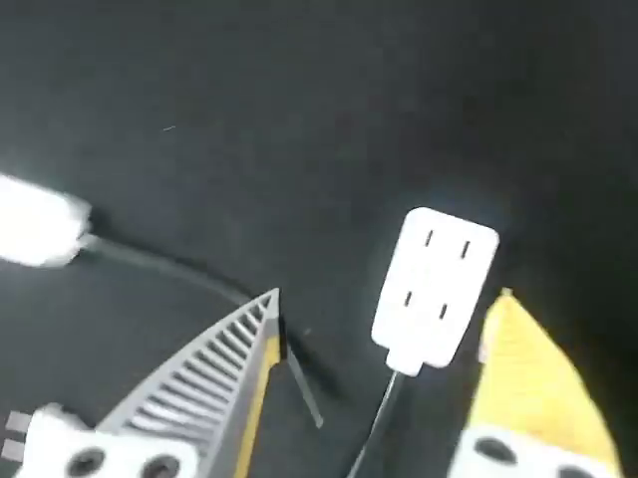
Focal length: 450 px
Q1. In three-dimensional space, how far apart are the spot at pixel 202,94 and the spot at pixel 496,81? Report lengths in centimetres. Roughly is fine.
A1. 12 cm.

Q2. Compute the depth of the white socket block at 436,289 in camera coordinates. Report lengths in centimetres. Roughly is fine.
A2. 17 cm.

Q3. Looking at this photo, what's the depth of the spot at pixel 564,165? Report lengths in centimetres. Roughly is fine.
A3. 17 cm.

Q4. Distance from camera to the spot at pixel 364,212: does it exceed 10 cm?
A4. Yep.

